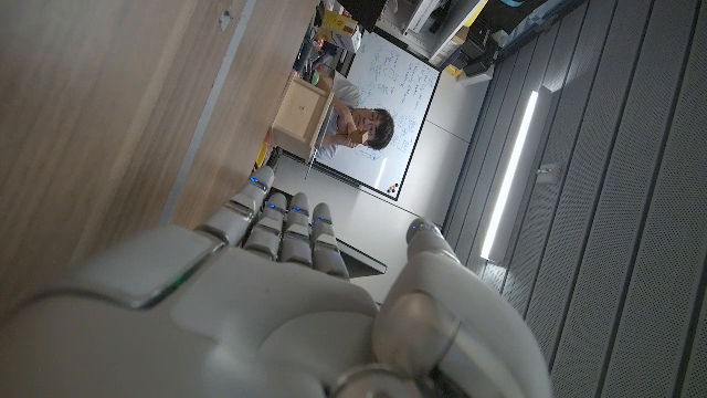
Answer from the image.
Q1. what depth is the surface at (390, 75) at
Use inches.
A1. approx. 83.8 inches

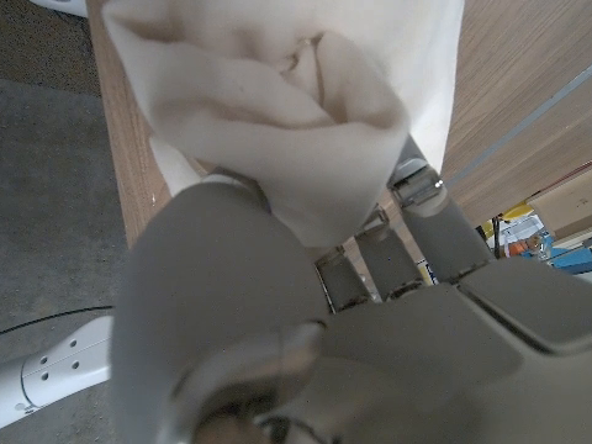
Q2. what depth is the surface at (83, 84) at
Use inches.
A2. approx. 39.3 inches

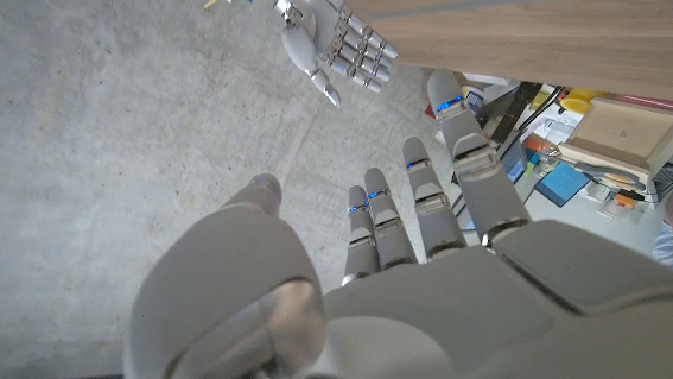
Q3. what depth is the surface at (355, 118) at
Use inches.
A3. approx. 44.3 inches

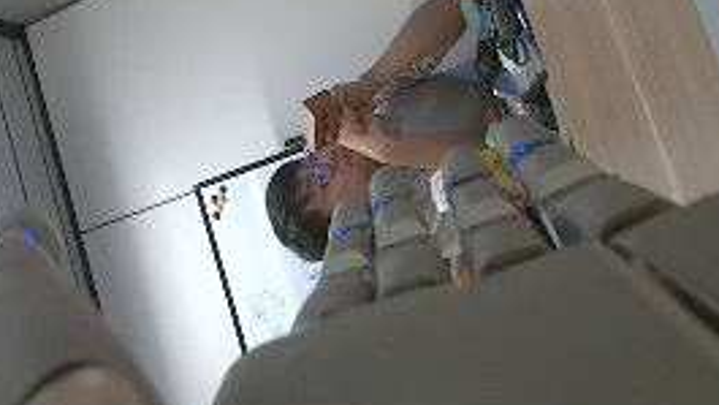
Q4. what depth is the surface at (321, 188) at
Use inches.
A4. approx. 49.6 inches

